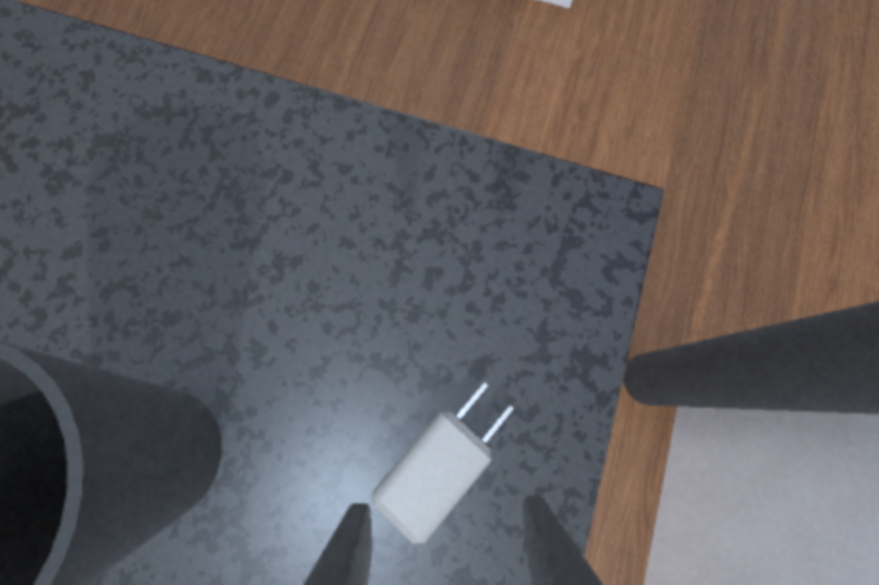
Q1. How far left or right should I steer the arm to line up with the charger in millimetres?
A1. 3 mm to the left to line up with the charger.

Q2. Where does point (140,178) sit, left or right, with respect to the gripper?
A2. Left, as far as I can tell.

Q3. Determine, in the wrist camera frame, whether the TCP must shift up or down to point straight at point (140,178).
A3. Up from the camera's view.

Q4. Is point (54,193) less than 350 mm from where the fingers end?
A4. yes

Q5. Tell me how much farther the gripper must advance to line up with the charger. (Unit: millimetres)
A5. Still 77 mm.

